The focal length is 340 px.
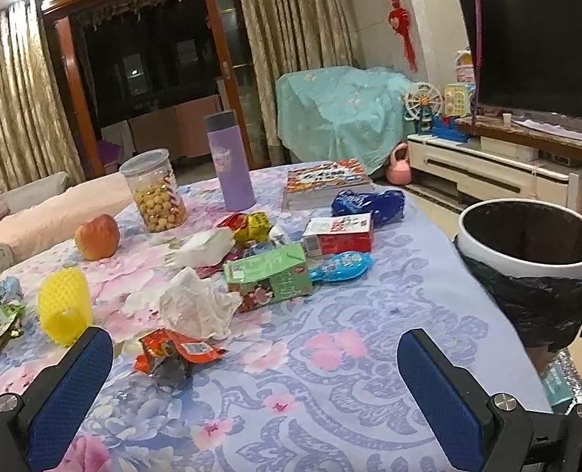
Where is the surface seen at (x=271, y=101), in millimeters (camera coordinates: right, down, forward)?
(-141, -1108, 2667)

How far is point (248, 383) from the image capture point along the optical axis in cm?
25.6

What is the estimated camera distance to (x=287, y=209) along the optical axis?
61.3cm

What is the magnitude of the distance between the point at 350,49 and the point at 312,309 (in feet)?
9.915

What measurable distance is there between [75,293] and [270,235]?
0.243 meters

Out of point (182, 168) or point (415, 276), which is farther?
point (182, 168)

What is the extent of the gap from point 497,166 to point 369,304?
1381 mm

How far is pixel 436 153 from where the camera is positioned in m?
1.762

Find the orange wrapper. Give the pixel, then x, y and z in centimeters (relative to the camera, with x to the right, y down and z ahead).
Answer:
(178,348), at (-9.0, 9.3, 25.8)

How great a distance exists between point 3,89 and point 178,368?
3154 millimetres

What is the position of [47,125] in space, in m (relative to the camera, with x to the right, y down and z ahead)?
(-1.969, -0.917, 2.165)

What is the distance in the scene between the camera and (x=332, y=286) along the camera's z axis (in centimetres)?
37.1

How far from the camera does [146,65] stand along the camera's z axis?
3161 mm

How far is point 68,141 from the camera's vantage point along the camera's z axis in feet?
7.643

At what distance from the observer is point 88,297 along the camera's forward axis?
1.161 feet

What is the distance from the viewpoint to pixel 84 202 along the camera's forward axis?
65.60 inches

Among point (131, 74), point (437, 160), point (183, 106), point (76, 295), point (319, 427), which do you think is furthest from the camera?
point (183, 106)

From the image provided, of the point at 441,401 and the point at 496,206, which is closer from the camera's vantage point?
the point at 441,401
